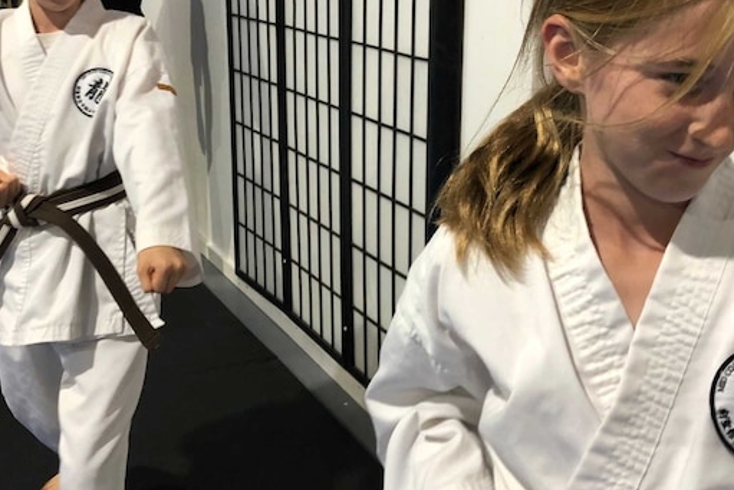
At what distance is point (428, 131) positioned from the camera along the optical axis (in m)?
2.45

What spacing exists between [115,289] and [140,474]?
0.98m

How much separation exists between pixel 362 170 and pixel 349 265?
36 cm

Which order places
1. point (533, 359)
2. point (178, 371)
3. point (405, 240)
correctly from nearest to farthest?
point (533, 359) → point (405, 240) → point (178, 371)

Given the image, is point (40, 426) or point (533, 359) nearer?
point (533, 359)

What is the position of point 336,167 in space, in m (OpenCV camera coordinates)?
(-0.10, -0.27, 3.16)

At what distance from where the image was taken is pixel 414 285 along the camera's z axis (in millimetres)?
1156

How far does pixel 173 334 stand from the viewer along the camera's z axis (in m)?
3.63

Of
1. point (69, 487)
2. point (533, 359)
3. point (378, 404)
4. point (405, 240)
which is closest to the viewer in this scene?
point (533, 359)

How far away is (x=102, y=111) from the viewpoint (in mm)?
1946

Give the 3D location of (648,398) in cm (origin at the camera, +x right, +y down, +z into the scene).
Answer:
(29, 16, 98)

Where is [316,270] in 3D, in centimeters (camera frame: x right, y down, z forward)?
(-19, 10, 346)

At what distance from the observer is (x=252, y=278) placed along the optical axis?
159 inches

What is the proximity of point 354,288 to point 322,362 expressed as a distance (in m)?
0.38

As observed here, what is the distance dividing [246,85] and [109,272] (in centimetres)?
198

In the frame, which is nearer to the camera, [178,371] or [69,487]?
[69,487]

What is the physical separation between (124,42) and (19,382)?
0.80 meters

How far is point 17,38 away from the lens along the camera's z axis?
6.44ft

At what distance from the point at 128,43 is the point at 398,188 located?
102cm

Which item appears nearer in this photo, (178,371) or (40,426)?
(40,426)

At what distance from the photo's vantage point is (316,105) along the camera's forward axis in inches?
127

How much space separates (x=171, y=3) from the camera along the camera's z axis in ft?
14.7

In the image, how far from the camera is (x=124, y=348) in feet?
6.46
